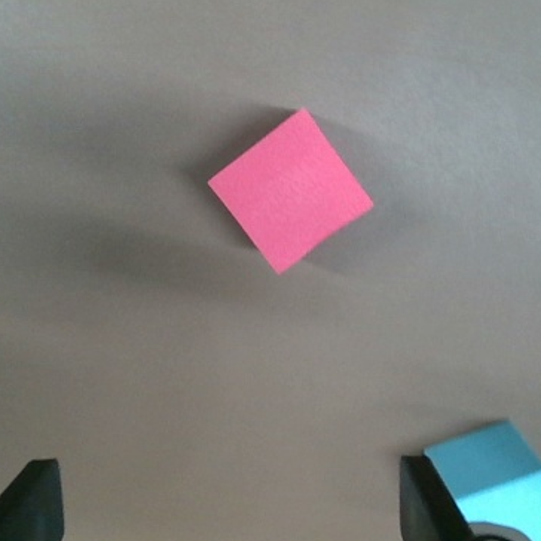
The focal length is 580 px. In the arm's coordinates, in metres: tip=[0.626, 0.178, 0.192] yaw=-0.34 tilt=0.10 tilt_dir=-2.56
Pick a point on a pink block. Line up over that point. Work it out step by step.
Pink block: pixel (290, 190)
Where the gripper would land: (268, 291)
Gap right in the image ≈ 0.016 m
Gap up in the image ≈ 0.067 m
Image right, in the arm's axes = (cos(yaw), sin(yaw)) = (cos(-0.34), sin(-0.34)) = (0.943, -0.333)
Image up, in the arm's axes = (-sin(yaw), cos(yaw)) = (0.333, 0.943)
Move = gap right * image right + gap up * image up = 0.016 * (0.943, -0.333) + 0.067 * (0.333, 0.943) = (0.037, 0.058) m
Target = tip + move = (0.626, 0.178) + (0.037, 0.058) = (0.663, 0.236) m
Length of the move = sqrt(0.037^2 + 0.058^2) = 0.069 m
Already lined up (within 0.02 m)? 0.069 >= 0.02, so no
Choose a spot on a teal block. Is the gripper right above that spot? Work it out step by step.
Teal block: pixel (498, 483)
Where the gripper would land: (268, 291)
Gap right in the image ≈ 0.131 m
Gap up in the image ≈ -0.097 m
Image right, in the arm's axes = (cos(yaw), sin(yaw)) = (cos(-0.34), sin(-0.34)) = (0.943, -0.333)
Image up, in the arm's axes = (-sin(yaw), cos(yaw)) = (0.333, 0.943)
Move = gap right * image right + gap up * image up = 0.131 * (0.943, -0.333) + (-0.097) * (0.333, 0.943) = (0.091, -0.135) m
Target = tip + move = (0.626, 0.178) + (0.091, -0.135) = (0.717, 0.043) m
Length of the move = sqrt(0.091^2 + (-0.135)^2) = 0.163 m
Lined up (within 0.02 m)? 0.163 >= 0.02, so no
